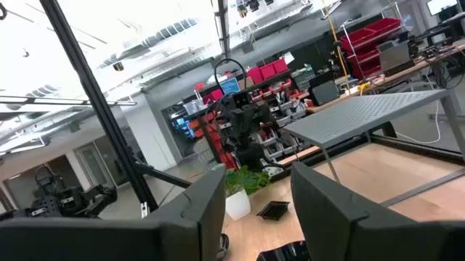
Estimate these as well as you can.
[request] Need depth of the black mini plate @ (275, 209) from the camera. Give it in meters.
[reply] Around 0.560 m.
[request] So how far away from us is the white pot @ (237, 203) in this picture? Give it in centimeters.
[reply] It's about 60.0 cm away.
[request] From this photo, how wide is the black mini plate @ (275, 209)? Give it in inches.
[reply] Around 2.5 in, I'd say.
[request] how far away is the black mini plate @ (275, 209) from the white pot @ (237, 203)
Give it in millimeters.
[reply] About 97 mm, straight-line.
